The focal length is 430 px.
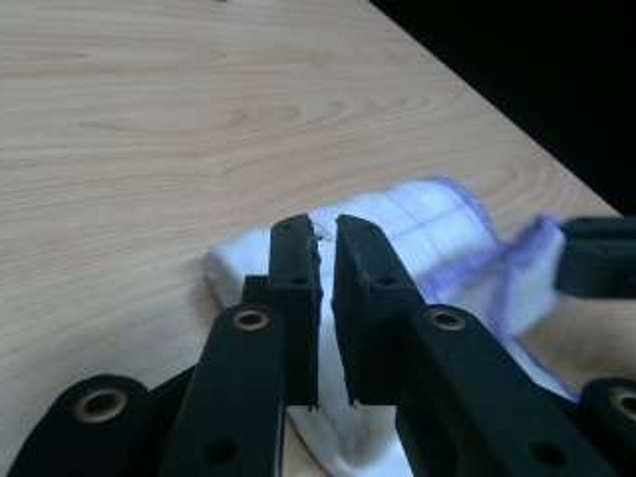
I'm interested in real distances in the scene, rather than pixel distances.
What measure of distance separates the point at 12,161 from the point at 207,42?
6.95 inches

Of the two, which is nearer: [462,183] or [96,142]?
[96,142]

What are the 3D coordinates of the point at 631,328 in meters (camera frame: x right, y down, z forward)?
(0.199, 0.058, 0.291)

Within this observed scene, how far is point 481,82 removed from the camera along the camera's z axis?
0.540 m

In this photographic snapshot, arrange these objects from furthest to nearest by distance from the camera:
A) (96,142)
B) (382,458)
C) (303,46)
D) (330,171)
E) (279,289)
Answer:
(303,46) > (330,171) > (96,142) > (382,458) > (279,289)

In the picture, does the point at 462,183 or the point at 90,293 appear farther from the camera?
the point at 462,183

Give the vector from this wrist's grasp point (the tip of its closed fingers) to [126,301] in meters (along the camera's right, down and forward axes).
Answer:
(-0.070, 0.020, 0.038)

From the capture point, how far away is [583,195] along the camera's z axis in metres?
0.411

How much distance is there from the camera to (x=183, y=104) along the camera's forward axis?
0.240 metres

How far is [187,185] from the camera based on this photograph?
0.657 ft

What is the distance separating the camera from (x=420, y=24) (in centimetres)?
57.4

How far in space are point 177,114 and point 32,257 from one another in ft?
0.385

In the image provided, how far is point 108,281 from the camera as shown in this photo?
0.152 metres

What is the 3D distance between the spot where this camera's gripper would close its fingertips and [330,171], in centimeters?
15.3

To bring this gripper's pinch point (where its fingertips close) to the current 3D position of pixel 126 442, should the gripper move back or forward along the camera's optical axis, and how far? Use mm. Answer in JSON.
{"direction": "back", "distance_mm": 64}

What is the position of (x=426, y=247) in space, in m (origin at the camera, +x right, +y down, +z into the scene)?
(0.046, 0.004, 0.190)

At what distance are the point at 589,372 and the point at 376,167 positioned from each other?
165mm

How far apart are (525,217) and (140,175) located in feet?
0.897

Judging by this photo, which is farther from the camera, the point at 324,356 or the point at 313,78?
the point at 313,78

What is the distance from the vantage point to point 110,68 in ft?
0.762

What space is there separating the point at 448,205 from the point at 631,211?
0.362m

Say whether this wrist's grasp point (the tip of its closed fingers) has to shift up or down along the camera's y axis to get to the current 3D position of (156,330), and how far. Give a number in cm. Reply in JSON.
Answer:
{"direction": "down", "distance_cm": 3.1}

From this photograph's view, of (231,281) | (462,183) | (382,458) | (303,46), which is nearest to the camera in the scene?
(382,458)

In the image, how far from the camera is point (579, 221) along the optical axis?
0.580 feet

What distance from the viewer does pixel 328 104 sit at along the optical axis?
31.5cm

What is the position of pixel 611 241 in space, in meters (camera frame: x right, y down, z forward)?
(0.109, 0.001, 0.170)

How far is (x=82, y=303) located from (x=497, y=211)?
0.906 feet
